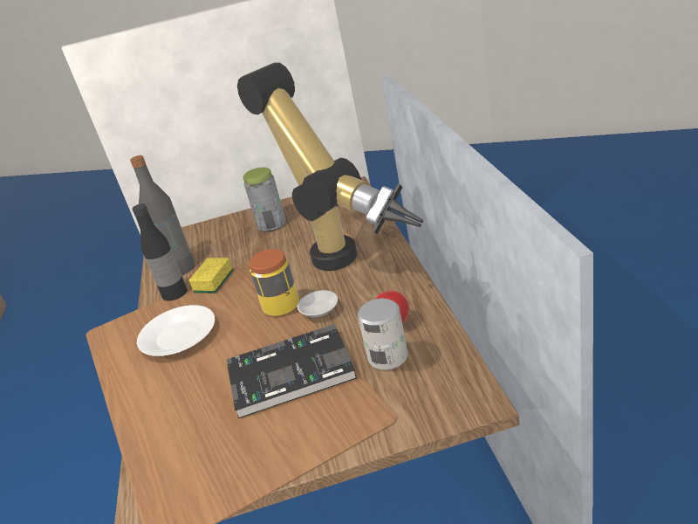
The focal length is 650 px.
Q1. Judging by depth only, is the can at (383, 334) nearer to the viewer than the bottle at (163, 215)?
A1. Yes

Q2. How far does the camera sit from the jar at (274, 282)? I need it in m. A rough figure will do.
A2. About 1.3 metres

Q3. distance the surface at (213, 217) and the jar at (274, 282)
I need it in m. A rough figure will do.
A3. About 0.6 metres

